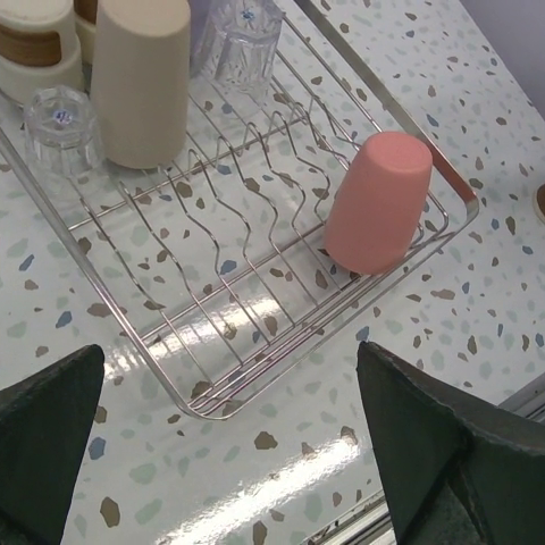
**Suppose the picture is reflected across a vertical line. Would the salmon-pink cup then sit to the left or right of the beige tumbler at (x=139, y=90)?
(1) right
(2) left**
(2) left

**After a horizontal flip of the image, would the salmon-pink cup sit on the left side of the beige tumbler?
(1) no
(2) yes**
(2) yes

